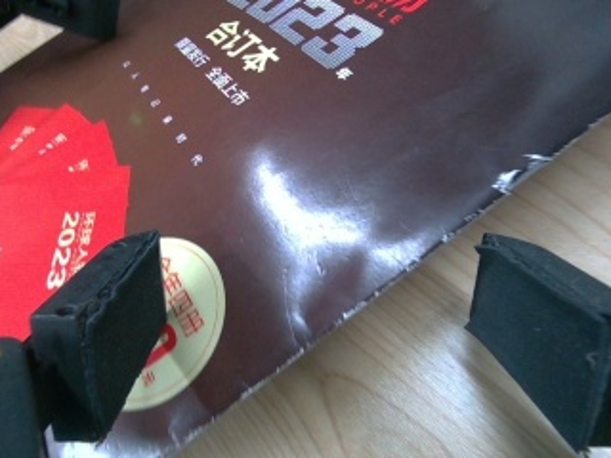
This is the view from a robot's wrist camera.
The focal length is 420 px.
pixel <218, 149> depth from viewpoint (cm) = 13.2
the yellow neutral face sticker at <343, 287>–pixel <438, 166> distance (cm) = Yellow neutral face sticker not found
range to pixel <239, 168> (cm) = 12.5
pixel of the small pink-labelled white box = Not found
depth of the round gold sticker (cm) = 9.2
